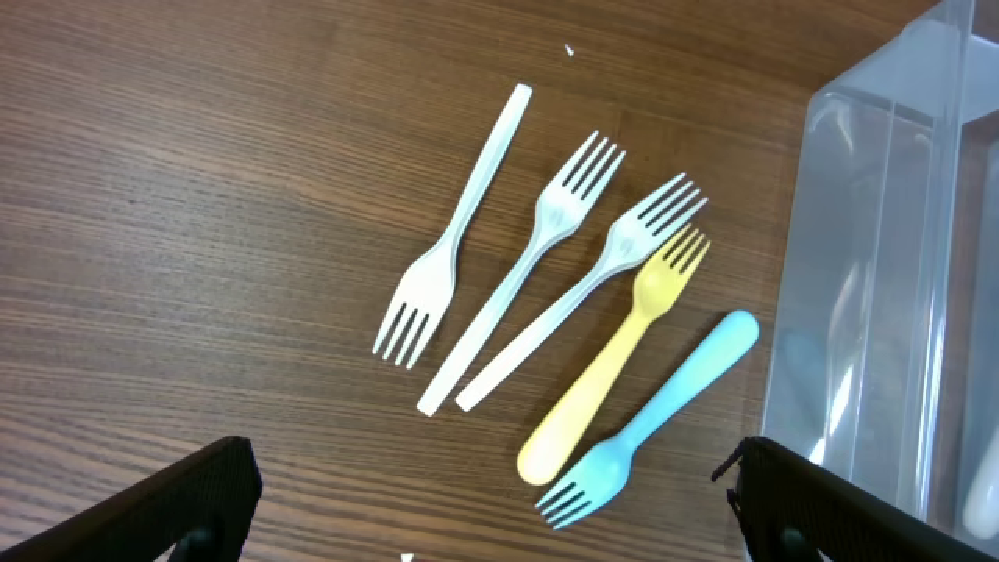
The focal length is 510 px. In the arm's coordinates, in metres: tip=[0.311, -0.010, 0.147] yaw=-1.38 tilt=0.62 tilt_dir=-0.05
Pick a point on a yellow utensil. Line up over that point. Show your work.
Yellow utensil: pixel (671, 266)
Spot straight below the gripper: (442, 397)
Gap right in the image ≈ 0.125 m
Gap up in the image ≈ 0.071 m
Image right, in the arm's axes = (cos(yaw), sin(yaw)) = (cos(-1.38), sin(-1.38)) = (0.190, -0.982)
Image up, in the arm's axes = (-sin(yaw), cos(yaw)) = (0.982, 0.190)
Move = gap right × image right + gap up × image up = 0.125 × (0.190, -0.982) + 0.071 × (0.982, 0.190) = (0.093, -0.109) m
Target = tip + move = (0.311, -0.010) + (0.093, -0.109) = (0.404, -0.119) m
Length of the move = √(0.093² + (-0.109)²) = 0.143 m
Already lined up (within 0.02 m)? 0.143 ≥ 0.02, so no
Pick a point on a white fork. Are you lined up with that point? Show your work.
White fork: pixel (567, 200)
Spot straight below the gripper: (442, 397)
Gap right in the image ≈ 0.064 m
Gap up in the image ≈ 0.104 m
Image right, in the arm's axes = (cos(yaw), sin(yaw)) = (cos(-1.38), sin(-1.38)) = (0.190, -0.982)
Image up, in the arm's axes = (-sin(yaw), cos(yaw)) = (0.982, 0.190)
Move = gap right × image right + gap up × image up = 0.064 × (0.190, -0.982) + 0.104 × (0.982, 0.190) = (0.114, -0.043) m
Target = tip + move = (0.311, -0.010) + (0.114, -0.043) = (0.425, -0.053) m
Length of the move = √(0.114² + (-0.043)²) = 0.122 m
Lined up (within 0.02 m)? 0.122 ≥ 0.02, so no
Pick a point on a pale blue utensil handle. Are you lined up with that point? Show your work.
Pale blue utensil handle: pixel (729, 341)
Spot straight below the gripper: (442, 397)
Gap right in the image ≈ 0.156 m
Gap up in the image ≈ 0.030 m
Image right, in the arm's axes = (cos(yaw), sin(yaw)) = (cos(-1.38), sin(-1.38)) = (0.190, -0.982)
Image up, in the arm's axes = (-sin(yaw), cos(yaw)) = (0.982, 0.190)
Move = gap right × image right + gap up × image up = 0.156 × (0.190, -0.982) + 0.030 × (0.982, 0.190) = (0.059, -0.147) m
Target = tip + move = (0.311, -0.010) + (0.059, -0.147) = (0.370, -0.157) m
Length of the move = √(0.059² + (-0.147)²) = 0.158 m
Lined up (within 0.02 m)? 0.158 ≥ 0.02, so no
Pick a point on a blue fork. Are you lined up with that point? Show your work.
Blue fork: pixel (595, 478)
Spot straight below the gripper: (442, 397)
Gap right in the image ≈ 0.075 m
Gap up in the image ≈ -0.039 m
Image right, in the arm's axes = (cos(yaw), sin(yaw)) = (cos(-1.38), sin(-1.38)) = (0.190, -0.982)
Image up, in the arm's axes = (-sin(yaw), cos(yaw)) = (0.982, 0.190)
Move = gap right × image right + gap up × image up = 0.075 × (0.190, -0.982) + (-0.039) × (0.982, 0.190) = (-0.024, -0.081) m
Target = tip + move = (0.311, -0.010) + (-0.024, -0.081) = (0.287, -0.091) m
Length of the move = √((-0.024)² + (-0.081)²) = 0.084 m
Lined up (within 0.02 m)? 0.084 ≥ 0.02, so no
